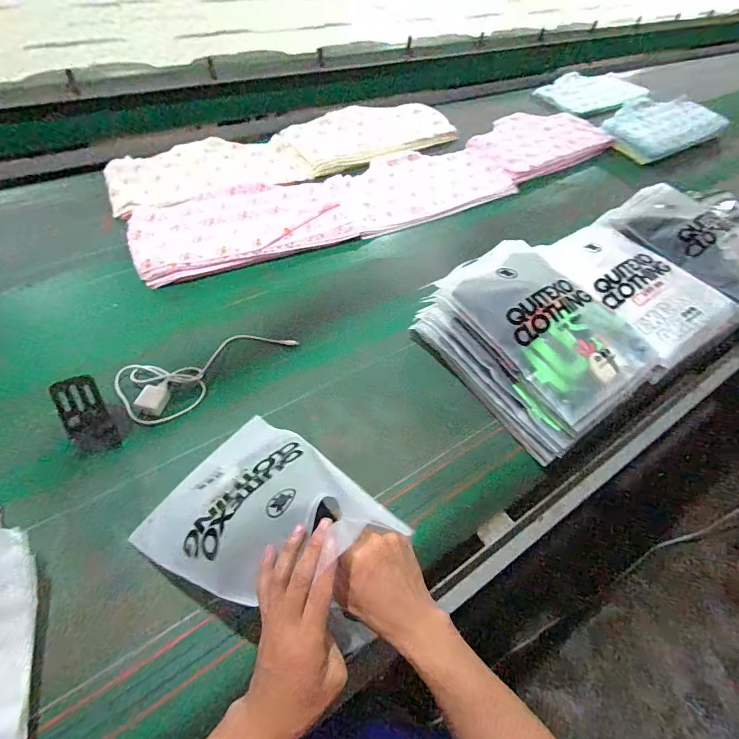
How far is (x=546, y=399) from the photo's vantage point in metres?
0.619

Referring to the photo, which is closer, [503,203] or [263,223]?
[263,223]

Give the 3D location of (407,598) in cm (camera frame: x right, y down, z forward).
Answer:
(3.6, 21.8, 38.0)

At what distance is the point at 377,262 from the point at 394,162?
0.441 m

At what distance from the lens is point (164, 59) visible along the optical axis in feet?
5.580

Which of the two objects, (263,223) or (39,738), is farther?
(263,223)

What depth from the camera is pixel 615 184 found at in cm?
119.0

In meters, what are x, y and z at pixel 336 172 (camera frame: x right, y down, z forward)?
(-0.092, -0.557, 1.127)

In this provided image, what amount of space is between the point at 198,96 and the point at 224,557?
5.756 feet

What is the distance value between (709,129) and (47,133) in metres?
2.259

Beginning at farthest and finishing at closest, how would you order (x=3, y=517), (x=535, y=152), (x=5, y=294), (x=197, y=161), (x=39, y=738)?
1. (x=535, y=152)
2. (x=197, y=161)
3. (x=5, y=294)
4. (x=3, y=517)
5. (x=39, y=738)

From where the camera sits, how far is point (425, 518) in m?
0.609

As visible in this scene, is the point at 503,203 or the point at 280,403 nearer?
the point at 280,403

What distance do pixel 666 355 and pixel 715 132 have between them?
143.6cm

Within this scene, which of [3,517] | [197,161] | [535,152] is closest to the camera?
[3,517]

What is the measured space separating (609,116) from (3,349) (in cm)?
202.3

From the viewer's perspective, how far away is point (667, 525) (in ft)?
2.239

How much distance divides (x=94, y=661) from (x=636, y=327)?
95.4 cm

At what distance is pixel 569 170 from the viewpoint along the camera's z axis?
4.073 ft

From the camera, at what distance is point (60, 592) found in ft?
1.699

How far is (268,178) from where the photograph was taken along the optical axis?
3.449 feet

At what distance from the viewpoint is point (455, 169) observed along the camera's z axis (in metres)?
1.202

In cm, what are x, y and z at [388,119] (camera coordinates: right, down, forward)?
(6.2, -82.8, 132.0)
